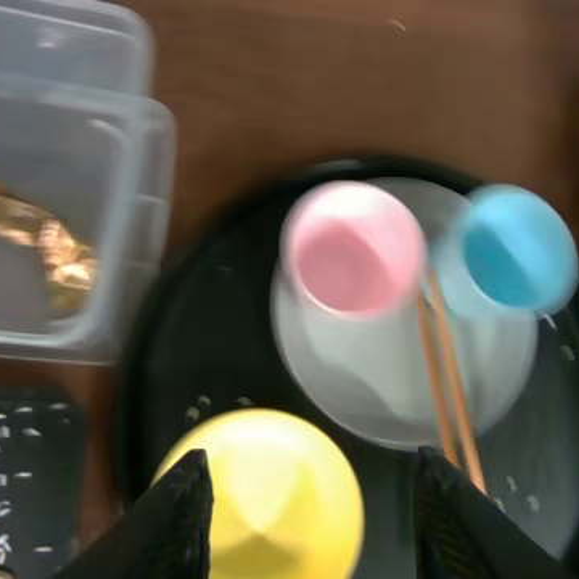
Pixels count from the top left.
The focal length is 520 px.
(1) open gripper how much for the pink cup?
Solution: The breadth of the pink cup is about 8.1 cm.
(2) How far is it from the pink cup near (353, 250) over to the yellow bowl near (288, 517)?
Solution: The distance separating the pink cup near (353, 250) and the yellow bowl near (288, 517) is roughly 17.6 cm.
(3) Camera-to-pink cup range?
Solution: The depth at the pink cup is 31.4 cm.
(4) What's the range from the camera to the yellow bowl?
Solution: As far as I can tell, the yellow bowl is 33.6 cm from the camera.
